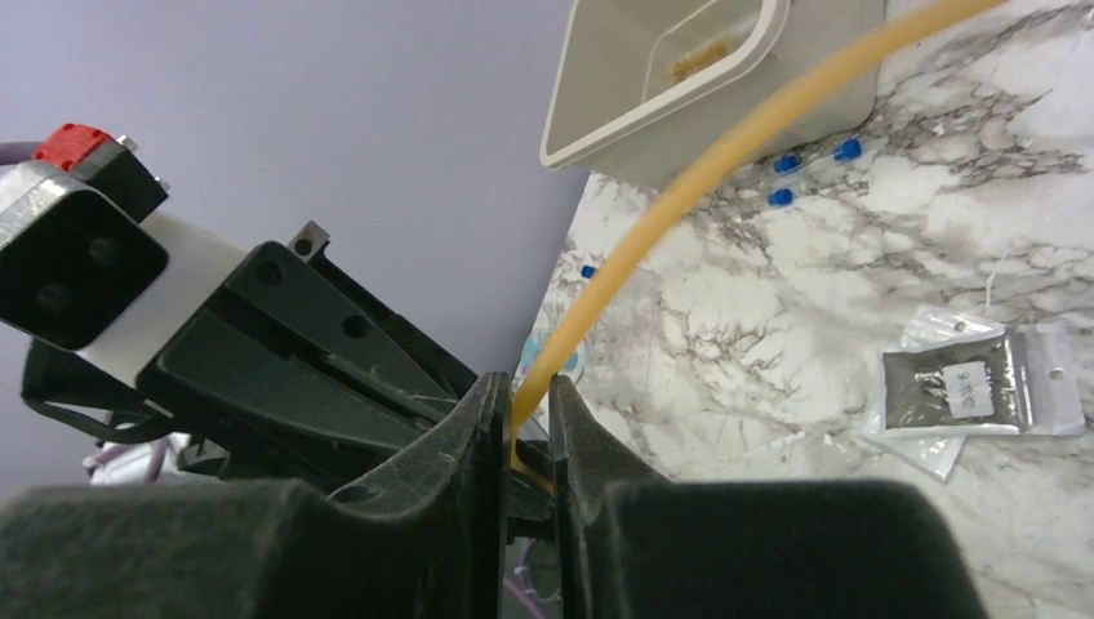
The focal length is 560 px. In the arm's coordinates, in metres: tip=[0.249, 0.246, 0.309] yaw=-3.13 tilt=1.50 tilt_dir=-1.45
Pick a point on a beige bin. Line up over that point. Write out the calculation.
Beige bin: at (636, 123)
Going straight down, the gripper lands at: (1028, 515)
Error right in the image ~ -0.088 m
Error up in the image ~ 0.293 m
Image right, in the arm's axes = (cos(yaw), sin(yaw)) = (cos(-3.13), sin(-3.13)) = (-1.000, -0.012)
Image up, in the arm's axes = (-sin(yaw), cos(yaw)) = (0.012, -1.000)
Move = error right * image right + error up * image up = -0.088 * (-1.000, -0.012) + 0.293 * (0.012, -1.000) = (0.092, -0.292) m
Goal = tip + move = (0.249, 0.246) + (0.092, -0.292) = (0.341, -0.046) m
Distance to move = sqrt(0.092**2 + (-0.292)**2) = 0.306 m
Lined up before moving (within 0.02 m)? 0.306 >= 0.02, so no
